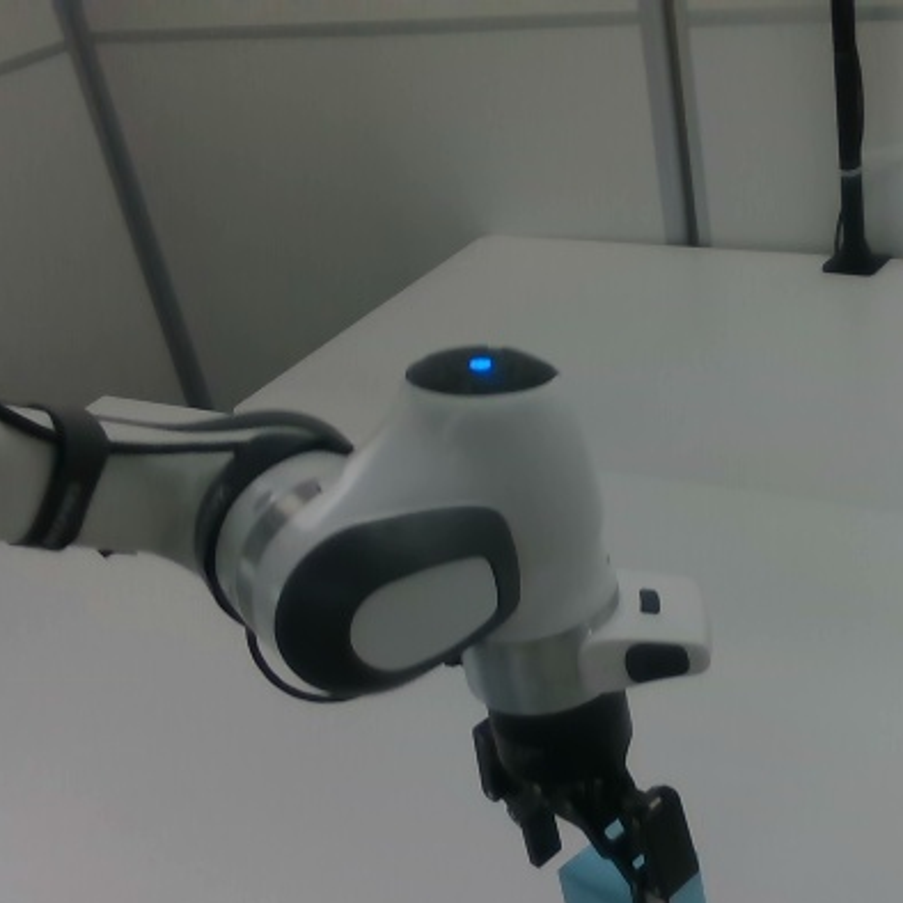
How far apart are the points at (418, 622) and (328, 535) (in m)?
0.05
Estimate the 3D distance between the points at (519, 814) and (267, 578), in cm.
27.9
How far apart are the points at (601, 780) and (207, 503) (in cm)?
24.5
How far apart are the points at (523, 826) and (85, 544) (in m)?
0.31
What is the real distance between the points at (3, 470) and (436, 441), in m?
0.18
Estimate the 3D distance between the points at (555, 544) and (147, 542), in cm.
19.3
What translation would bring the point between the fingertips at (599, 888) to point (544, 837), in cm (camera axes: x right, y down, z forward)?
-3.4, -2.6, 1.8
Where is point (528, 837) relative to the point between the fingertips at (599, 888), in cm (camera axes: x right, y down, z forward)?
-4.2, -2.8, 0.7
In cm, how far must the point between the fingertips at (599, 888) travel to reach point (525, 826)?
5.6
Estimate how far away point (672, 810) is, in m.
0.73
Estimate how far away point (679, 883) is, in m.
0.75
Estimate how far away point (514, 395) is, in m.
0.61
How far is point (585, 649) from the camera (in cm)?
67.7
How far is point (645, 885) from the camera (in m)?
0.75
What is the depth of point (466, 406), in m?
0.60
